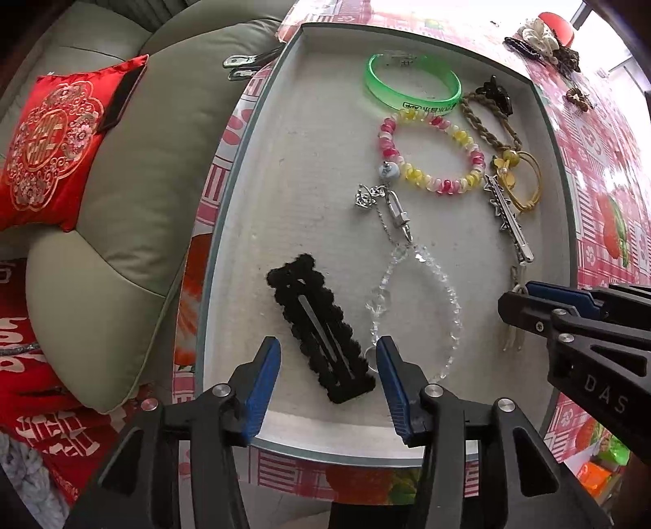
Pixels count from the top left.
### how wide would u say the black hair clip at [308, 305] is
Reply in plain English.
The black hair clip at [308, 305] has a width of 1.0 in.

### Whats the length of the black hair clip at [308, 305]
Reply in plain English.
The physical length of the black hair clip at [308, 305] comes to roughly 3.2 in.

